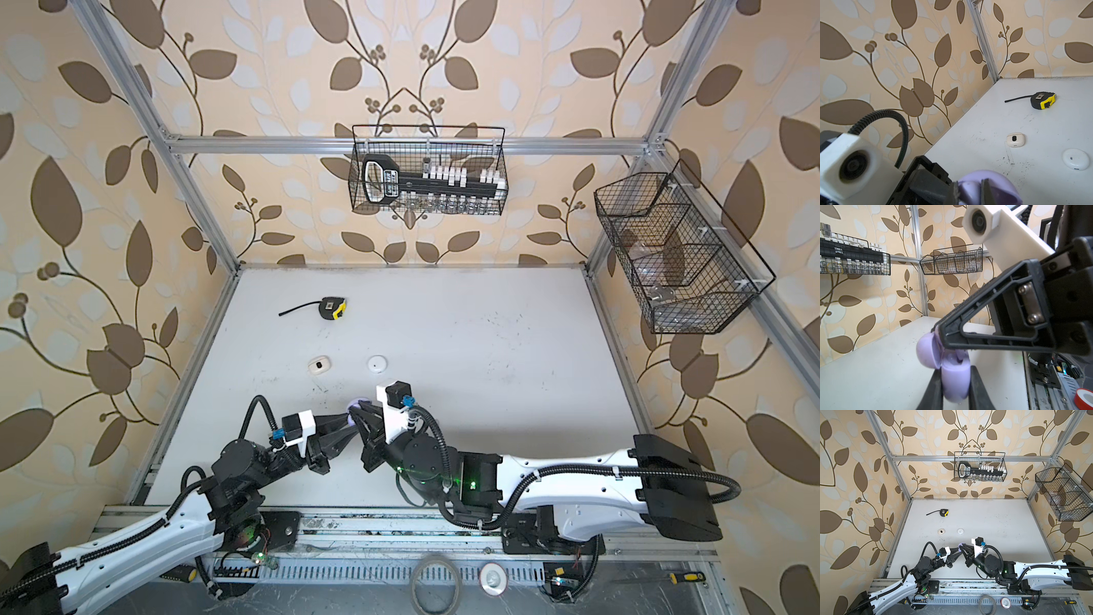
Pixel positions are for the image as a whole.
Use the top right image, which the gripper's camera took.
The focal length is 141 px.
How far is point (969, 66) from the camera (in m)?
0.774
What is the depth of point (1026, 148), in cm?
41.4
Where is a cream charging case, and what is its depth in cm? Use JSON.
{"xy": [1015, 139], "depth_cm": 42.7}
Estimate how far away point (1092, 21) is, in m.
0.468
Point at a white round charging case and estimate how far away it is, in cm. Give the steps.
Location: (1076, 159)
Opposite edges: (1073, 169), (1078, 149)
Apparent span = √((1078 − 1073)² + (169 − 149)²) = 21 px
Real span ≈ 4.6 cm
Depth = focal length × real span / apparent span = 141 × 4.6 / 21 = 30.9 cm
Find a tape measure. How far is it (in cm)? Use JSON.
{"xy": [1043, 100], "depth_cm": 49.0}
